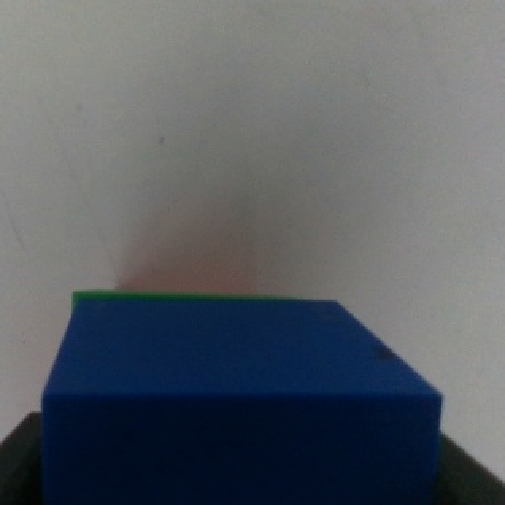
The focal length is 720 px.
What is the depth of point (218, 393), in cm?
9.7
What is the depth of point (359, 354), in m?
0.12
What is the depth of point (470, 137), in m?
0.25
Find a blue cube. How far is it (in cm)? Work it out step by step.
Pixel: (240, 421)
Opposite edges: (43, 434), (439, 434)
Size in pixels = 439 − 43 = 396 px
Actual size ≈ 5.5 cm
Depth = focal length × actual size ÷ size in pixels = 720 × 5.5 ÷ 396 = 10.0 cm
